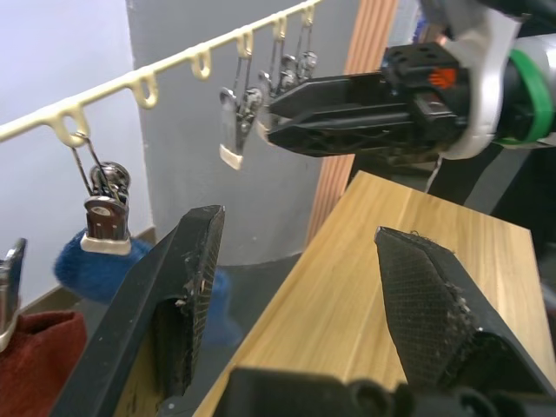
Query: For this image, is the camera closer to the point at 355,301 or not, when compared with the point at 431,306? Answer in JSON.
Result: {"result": false}
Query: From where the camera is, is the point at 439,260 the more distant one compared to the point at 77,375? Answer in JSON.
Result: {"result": true}
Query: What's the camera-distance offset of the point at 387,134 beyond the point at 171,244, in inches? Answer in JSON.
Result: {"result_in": 3.4}
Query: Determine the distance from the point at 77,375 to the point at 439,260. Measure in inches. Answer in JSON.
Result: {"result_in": 2.9}
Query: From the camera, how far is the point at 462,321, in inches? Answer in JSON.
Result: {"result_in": 2.5}
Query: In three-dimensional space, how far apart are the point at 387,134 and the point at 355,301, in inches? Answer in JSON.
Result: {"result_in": 10.3}
